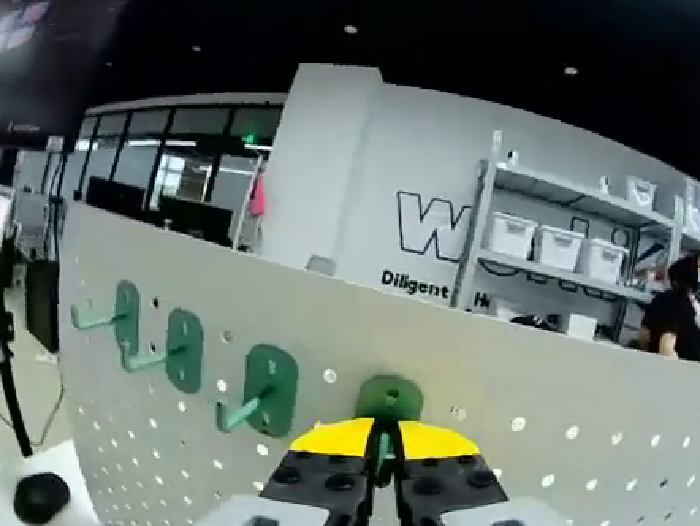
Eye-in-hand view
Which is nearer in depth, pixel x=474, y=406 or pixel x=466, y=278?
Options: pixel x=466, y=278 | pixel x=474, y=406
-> pixel x=474, y=406
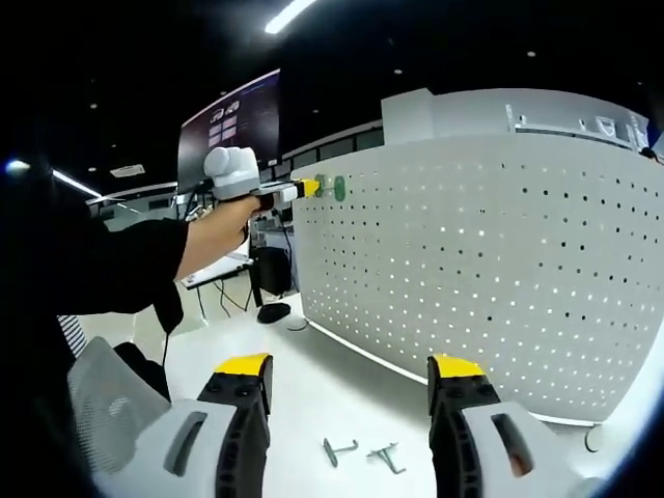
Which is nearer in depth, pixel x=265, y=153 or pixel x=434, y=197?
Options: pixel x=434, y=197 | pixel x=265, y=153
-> pixel x=434, y=197
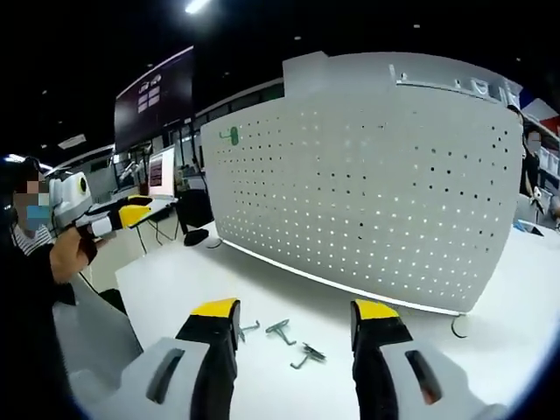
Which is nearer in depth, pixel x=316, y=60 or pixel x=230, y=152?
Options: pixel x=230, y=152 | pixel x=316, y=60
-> pixel x=230, y=152
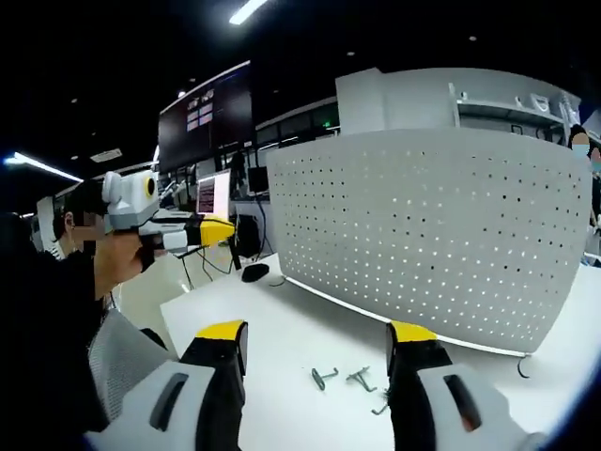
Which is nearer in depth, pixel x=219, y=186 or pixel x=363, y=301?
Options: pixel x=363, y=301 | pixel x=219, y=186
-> pixel x=363, y=301
